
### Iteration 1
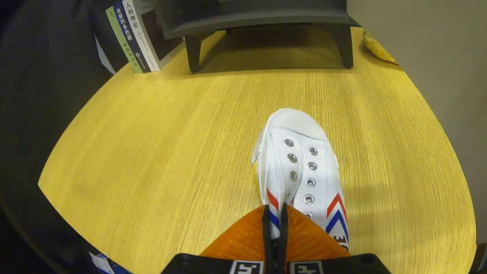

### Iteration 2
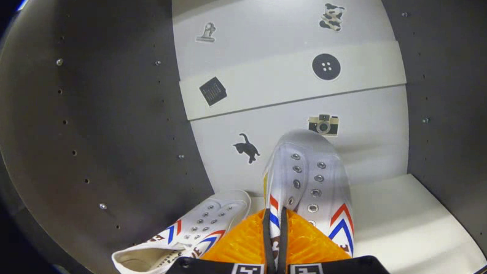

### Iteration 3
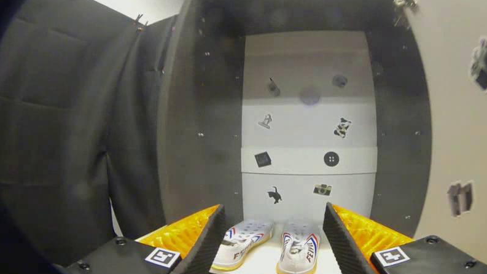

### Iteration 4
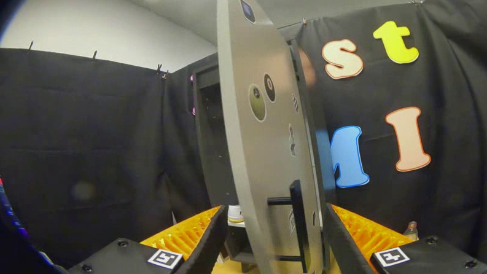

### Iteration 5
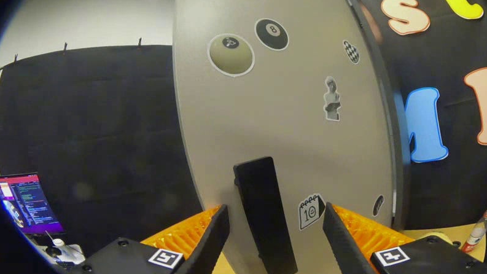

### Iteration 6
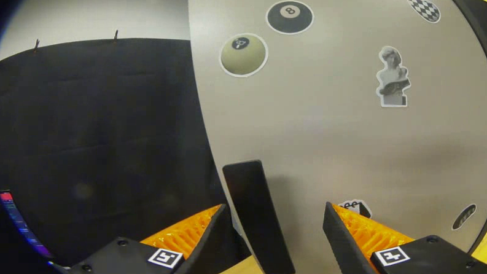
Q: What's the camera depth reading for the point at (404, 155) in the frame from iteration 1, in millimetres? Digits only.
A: 174
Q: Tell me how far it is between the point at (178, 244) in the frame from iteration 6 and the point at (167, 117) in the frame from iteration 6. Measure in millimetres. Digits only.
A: 878
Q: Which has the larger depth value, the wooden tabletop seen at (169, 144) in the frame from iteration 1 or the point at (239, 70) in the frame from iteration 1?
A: point at (239, 70) in the frame from iteration 1
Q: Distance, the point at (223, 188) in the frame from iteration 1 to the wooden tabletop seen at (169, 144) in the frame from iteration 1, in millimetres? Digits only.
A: 113
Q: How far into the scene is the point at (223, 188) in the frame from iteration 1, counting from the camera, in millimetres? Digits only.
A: 213
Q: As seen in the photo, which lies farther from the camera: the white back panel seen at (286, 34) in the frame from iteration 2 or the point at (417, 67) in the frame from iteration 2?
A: white back panel seen at (286, 34) in the frame from iteration 2
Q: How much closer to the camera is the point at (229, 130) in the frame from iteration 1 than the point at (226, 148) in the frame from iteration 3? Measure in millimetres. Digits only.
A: 170
